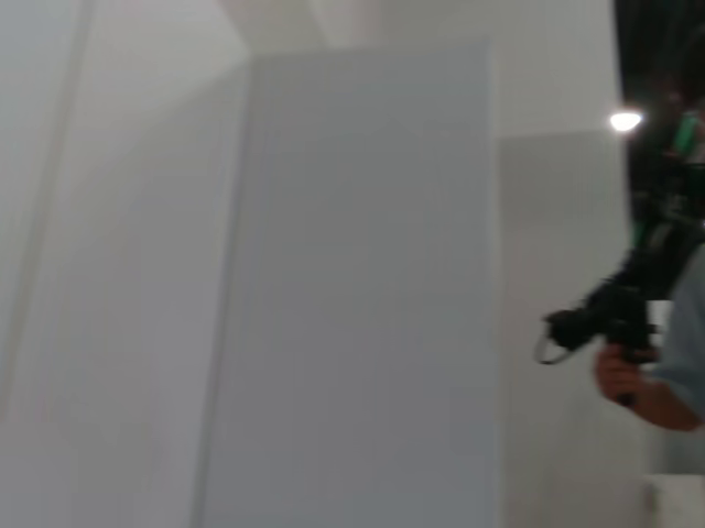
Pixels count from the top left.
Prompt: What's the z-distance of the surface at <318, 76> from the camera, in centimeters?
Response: about 103.2 centimeters

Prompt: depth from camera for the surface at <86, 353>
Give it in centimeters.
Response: about 64.4 centimeters

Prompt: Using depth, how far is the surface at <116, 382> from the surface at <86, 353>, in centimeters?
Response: about 5.9 centimeters

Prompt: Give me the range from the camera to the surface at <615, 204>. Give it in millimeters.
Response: about 1887 millimeters

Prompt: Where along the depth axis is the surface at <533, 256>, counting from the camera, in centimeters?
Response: about 186.0 centimeters

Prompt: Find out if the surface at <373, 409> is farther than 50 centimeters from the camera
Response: yes

